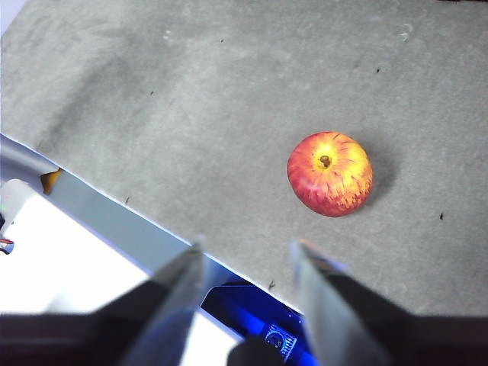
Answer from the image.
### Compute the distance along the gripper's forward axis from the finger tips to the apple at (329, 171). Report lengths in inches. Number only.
5.8

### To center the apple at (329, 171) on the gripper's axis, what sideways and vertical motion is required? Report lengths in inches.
right: 2.6 and down: 0.8

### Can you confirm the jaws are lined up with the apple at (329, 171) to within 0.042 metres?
nope

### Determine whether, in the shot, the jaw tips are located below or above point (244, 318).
above

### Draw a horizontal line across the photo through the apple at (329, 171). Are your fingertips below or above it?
below

